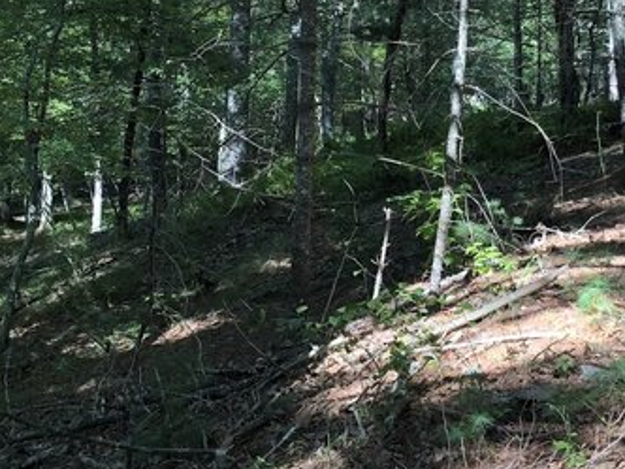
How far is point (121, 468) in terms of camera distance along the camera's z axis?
248 inches

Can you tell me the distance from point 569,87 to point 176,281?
780 cm

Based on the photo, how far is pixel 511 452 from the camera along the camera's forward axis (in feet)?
15.8

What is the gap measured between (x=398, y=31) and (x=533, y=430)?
9.53 m

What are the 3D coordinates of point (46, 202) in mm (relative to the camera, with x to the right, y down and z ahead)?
(-5044, -665, 17169)

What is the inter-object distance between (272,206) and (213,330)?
6006mm

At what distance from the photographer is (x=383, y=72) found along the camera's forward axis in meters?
10.9

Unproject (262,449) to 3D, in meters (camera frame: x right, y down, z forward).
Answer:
(-0.31, 1.38, 5.94)

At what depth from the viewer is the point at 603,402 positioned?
193 inches

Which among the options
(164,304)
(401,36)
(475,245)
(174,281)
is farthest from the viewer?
(401,36)

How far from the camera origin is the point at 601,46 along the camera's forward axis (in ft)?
80.9

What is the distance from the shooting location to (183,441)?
6380mm

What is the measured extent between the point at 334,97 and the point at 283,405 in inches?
492

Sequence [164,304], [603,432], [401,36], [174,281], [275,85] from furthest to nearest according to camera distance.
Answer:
[275,85], [401,36], [174,281], [164,304], [603,432]

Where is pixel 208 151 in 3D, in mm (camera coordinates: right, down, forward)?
(-903, -741, 7708)

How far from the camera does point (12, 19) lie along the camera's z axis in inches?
379

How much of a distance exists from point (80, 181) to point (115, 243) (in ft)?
17.2

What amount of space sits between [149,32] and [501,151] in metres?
6.01

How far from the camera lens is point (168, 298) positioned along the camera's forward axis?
848 cm

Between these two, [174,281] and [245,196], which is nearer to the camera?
[245,196]

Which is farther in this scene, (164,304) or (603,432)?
(164,304)

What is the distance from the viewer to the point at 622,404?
486 centimetres
